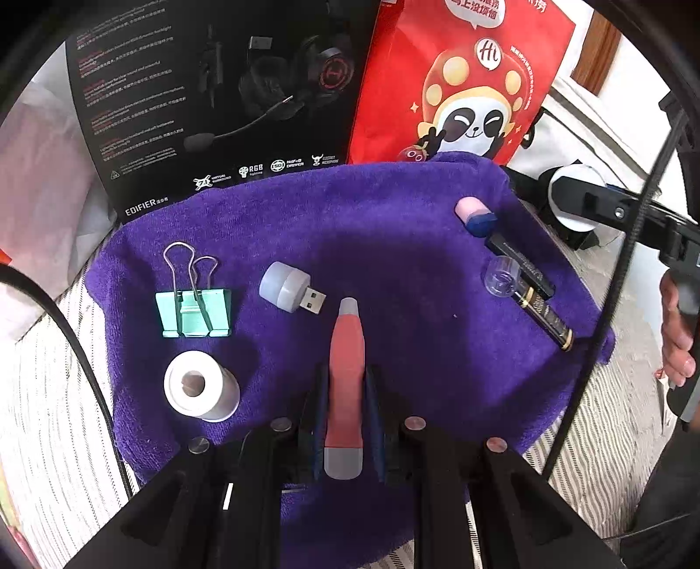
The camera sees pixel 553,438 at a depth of 5.3 inches.
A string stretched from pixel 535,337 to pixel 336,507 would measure 7.2 inches.
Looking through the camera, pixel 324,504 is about 4.1 inches away.
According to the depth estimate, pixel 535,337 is 6.7 inches from the camera.
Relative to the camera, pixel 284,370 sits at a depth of 5.3 inches.
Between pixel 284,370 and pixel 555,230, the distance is 14.1 inches.
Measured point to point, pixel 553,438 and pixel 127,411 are 10.4 inches apart.
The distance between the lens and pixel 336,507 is 4.1 inches.
